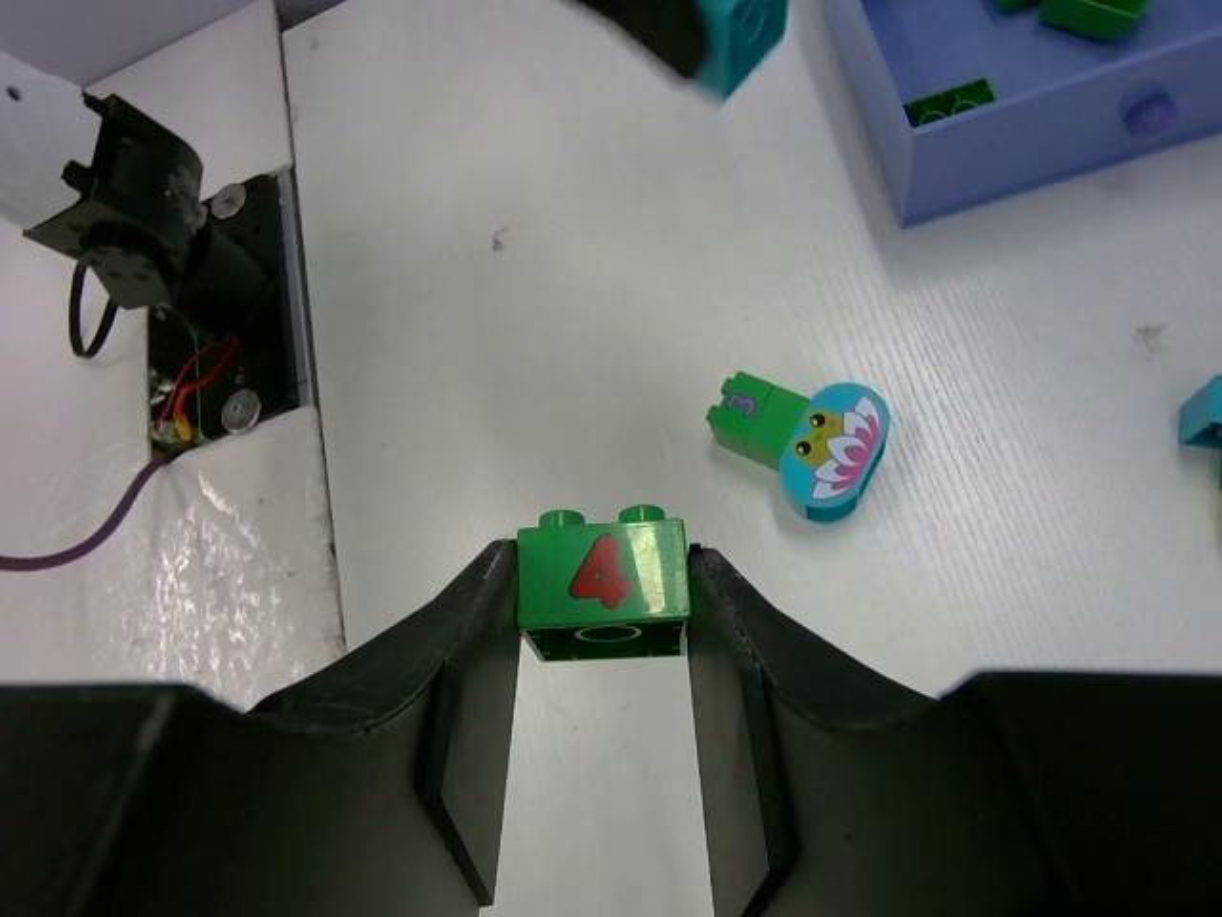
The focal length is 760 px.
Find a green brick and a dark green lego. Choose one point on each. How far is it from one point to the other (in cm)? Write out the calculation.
Green brick: pixel (604, 583), depth ≈ 13.6 cm
Dark green lego: pixel (757, 415), depth ≈ 35.9 cm
Difference in the image plane ≈ 8.4 cm
Depth difference = 35.9 − 13.6 = 22.3 cm
Distance = √(difference in the image plane² + depth difference²) = √(8.4² + 22.3²) = 23.8 cm
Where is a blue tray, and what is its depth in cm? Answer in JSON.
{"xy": [1083, 104], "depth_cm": 33.2}
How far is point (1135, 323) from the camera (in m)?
0.353
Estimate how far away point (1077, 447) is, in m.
0.344
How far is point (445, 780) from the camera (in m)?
0.077
